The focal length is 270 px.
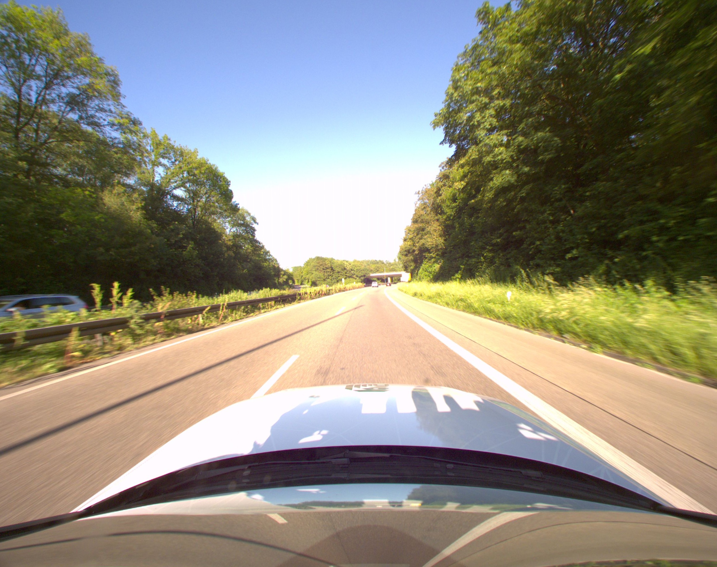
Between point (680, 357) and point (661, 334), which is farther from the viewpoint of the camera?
point (661, 334)

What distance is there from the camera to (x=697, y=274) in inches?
280

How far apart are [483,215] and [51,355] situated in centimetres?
1999

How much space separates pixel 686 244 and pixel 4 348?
15693mm

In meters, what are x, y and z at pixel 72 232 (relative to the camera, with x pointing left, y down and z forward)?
(24.14, -4.00, 22.23)

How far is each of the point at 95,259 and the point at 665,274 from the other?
34246 millimetres

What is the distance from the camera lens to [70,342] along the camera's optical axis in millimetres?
6032

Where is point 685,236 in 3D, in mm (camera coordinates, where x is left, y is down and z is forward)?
(-8400, -1173, 6996)

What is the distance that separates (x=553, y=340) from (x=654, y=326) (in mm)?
2184

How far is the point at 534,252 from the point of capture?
15.3 metres

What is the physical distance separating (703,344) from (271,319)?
481 inches

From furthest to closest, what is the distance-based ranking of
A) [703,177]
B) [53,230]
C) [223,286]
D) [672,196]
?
[223,286]
[53,230]
[672,196]
[703,177]

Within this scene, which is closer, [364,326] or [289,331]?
[289,331]

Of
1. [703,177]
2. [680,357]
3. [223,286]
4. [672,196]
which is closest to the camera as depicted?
[680,357]

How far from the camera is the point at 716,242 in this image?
27.2ft

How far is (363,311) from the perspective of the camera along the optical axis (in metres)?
14.8

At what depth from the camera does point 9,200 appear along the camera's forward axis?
16623 millimetres

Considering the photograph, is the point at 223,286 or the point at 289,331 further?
the point at 223,286

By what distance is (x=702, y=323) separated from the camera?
15.5ft

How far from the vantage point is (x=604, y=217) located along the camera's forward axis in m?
10.5

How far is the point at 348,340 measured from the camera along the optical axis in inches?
283

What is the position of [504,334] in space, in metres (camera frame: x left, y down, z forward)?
(-4.06, 1.49, 7.72)

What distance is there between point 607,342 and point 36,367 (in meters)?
11.2
